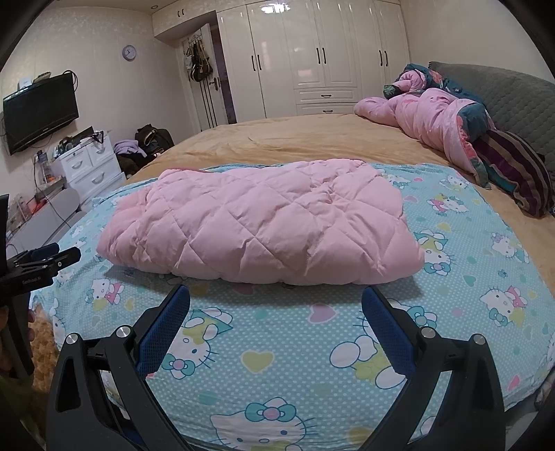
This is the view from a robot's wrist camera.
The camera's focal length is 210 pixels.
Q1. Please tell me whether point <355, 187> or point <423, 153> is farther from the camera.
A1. point <423, 153>

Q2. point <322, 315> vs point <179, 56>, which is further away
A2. point <179, 56>

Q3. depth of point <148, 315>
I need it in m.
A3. 0.076

